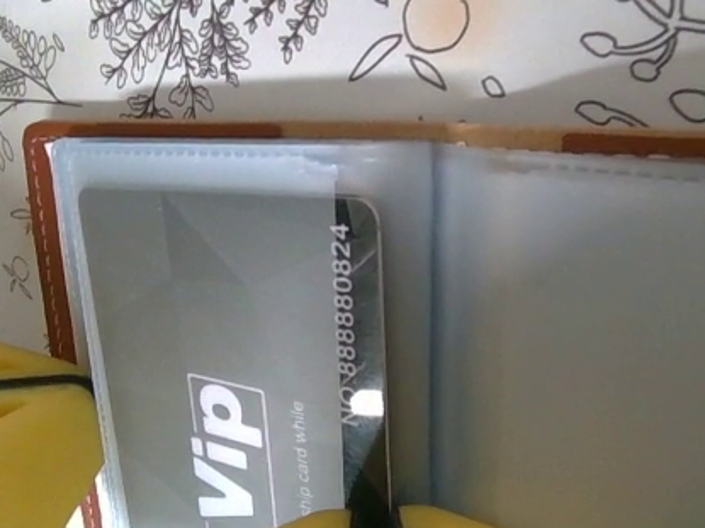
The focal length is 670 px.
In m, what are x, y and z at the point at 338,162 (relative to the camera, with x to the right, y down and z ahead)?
(-0.002, -0.012, 0.080)

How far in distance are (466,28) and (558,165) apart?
24mm

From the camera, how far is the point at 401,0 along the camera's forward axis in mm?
86

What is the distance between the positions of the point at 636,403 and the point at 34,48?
0.399ft

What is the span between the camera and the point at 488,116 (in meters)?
0.083

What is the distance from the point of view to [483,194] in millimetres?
74

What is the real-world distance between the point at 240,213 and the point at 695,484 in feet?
0.205

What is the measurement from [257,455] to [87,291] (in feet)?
0.133

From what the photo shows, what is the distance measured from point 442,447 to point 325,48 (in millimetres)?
56

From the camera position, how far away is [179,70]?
0.109m

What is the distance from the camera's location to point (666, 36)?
7.0cm

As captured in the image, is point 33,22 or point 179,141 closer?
point 179,141

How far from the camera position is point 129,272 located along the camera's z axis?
10.3 centimetres

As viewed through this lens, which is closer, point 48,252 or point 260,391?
point 260,391

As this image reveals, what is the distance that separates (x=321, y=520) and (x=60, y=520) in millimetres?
55

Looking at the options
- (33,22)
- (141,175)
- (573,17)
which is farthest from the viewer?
(33,22)

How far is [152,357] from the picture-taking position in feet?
0.342

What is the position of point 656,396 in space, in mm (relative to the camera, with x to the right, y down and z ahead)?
(31, 13, 65)

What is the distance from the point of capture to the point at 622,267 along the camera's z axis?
6.5 cm

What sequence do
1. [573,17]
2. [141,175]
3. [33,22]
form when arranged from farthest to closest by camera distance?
[33,22] → [141,175] → [573,17]

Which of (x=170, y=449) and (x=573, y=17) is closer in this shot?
(x=573, y=17)

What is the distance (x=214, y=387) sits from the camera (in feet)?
0.323

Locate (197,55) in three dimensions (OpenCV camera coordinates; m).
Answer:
(-0.024, -0.033, 0.106)
